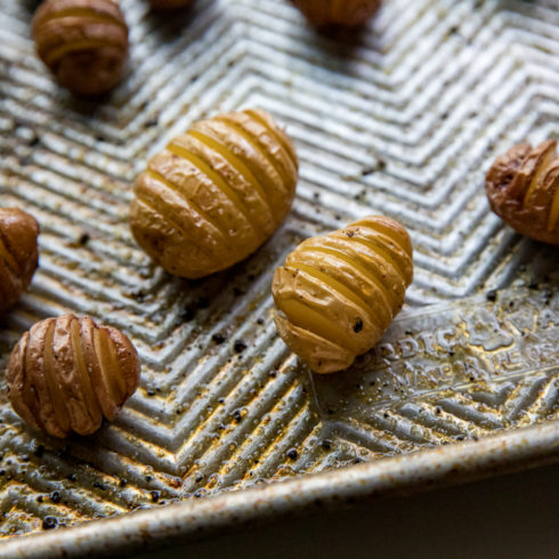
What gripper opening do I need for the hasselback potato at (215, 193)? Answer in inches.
1.4 in

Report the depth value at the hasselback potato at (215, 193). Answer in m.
0.312 m

